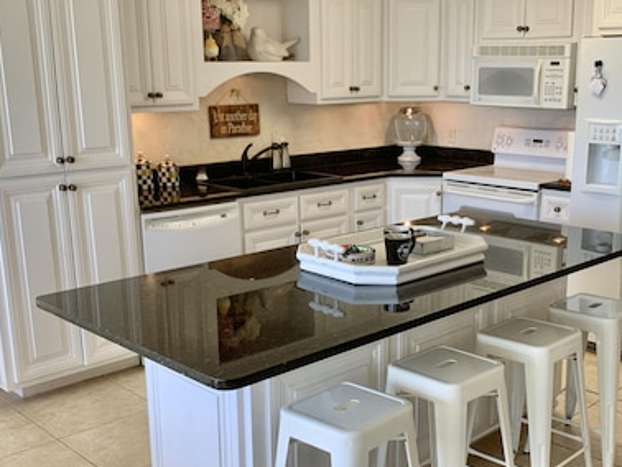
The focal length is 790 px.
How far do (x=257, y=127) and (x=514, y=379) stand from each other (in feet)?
9.11

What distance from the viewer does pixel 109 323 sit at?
2.36 m

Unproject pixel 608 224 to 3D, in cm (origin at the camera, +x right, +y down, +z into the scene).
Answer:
(165, -5, 427)

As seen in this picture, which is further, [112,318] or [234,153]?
[234,153]

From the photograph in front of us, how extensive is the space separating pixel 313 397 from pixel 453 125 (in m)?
3.95

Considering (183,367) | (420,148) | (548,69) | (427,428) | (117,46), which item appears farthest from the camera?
(420,148)

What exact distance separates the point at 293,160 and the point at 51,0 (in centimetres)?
215

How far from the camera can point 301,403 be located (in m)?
2.34

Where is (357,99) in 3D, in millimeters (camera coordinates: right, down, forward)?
(330, -925, 5512)

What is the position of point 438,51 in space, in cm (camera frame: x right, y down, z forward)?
(90, -127, 554)

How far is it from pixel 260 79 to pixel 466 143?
1.62 m

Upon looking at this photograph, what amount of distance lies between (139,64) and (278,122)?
4.39ft

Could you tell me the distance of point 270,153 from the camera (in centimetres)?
545

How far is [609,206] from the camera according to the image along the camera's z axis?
4.25 metres

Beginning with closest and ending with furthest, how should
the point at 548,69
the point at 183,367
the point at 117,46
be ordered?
the point at 183,367, the point at 117,46, the point at 548,69

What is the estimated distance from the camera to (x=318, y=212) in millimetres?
5037

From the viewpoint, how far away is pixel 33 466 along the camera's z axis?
3.39 metres

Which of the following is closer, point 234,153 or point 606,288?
point 606,288

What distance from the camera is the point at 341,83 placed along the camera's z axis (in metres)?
5.40

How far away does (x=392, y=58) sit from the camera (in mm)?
5606

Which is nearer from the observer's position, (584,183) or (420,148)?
(584,183)

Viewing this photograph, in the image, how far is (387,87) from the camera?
18.5 feet

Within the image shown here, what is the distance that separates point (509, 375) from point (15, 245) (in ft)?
7.82
